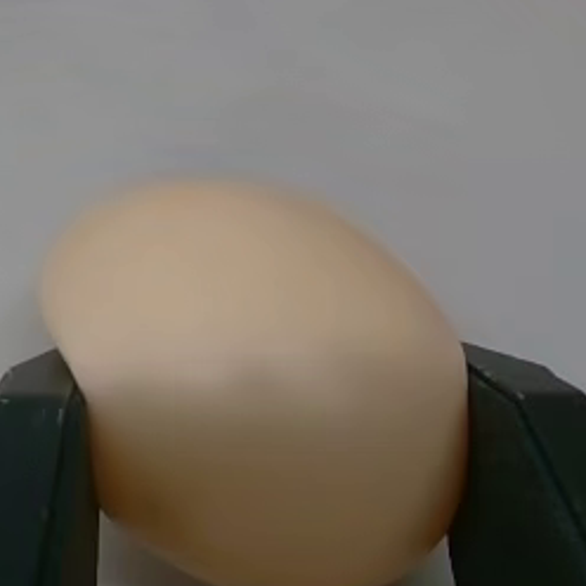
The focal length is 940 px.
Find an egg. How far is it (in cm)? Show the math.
Position in the image: (258, 388)
Opposite edges: (94, 440), (452, 328)
Size in pixels = sqrt((452 - 94)^2 + (440 - 328)^2) = 375 px
True size ≈ 3.5 cm
Distance from the camera = focal length * true size / size in pixels = 940 * 3.5 / 375 = 8.8 cm
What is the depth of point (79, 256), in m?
0.10
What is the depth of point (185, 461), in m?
0.08
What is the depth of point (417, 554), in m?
0.09
